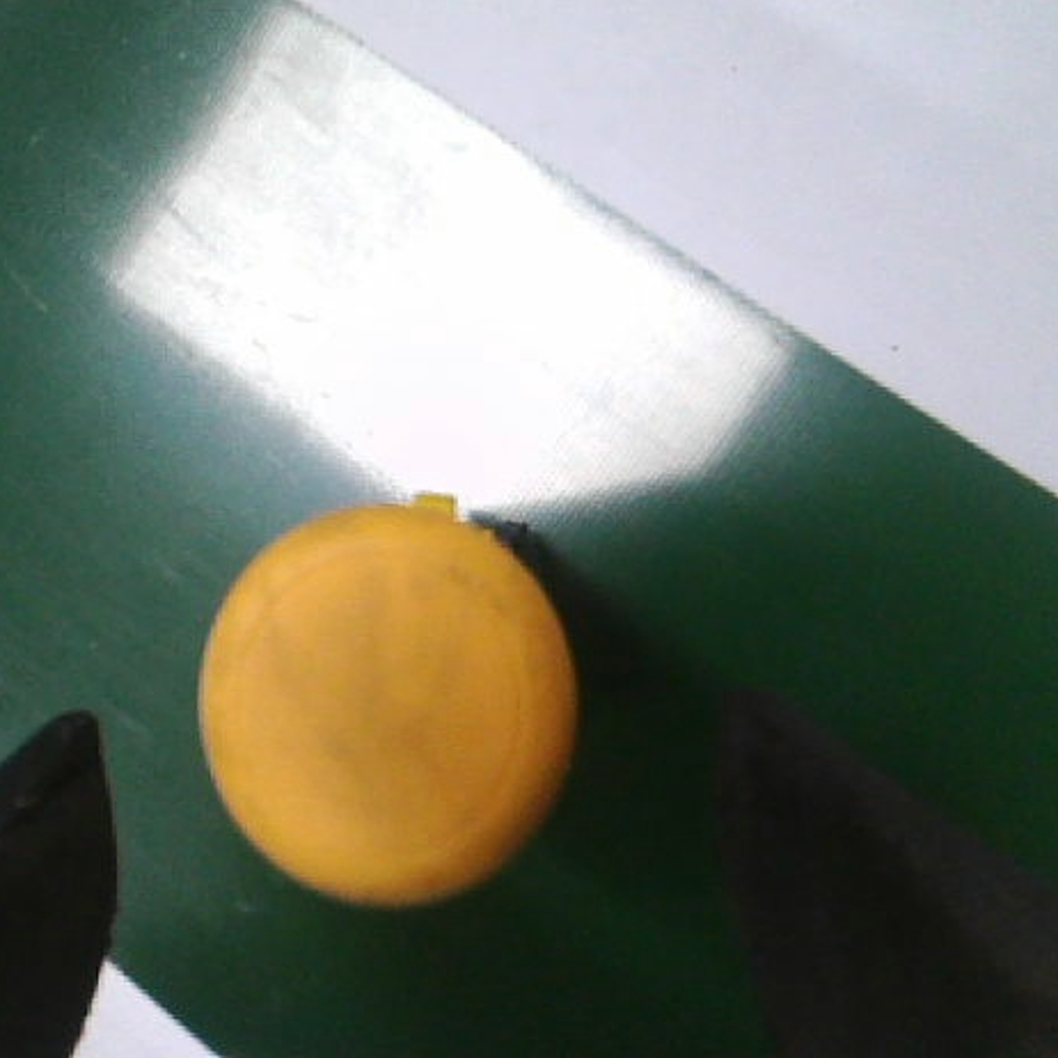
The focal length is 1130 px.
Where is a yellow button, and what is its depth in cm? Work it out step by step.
Position in the image: (392, 701)
Opposite edges: (355, 508), (421, 901)
Size in pixels = √((421 - 355)² + (901 - 508)²) = 399 px
Physical size ≈ 4.2 cm
Distance from the camera = focal length · physical size / size in pixels = 1130 · 4.2 / 399 = 11.9 cm
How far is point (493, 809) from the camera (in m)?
0.115
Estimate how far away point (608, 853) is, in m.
0.175
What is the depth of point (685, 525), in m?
0.176
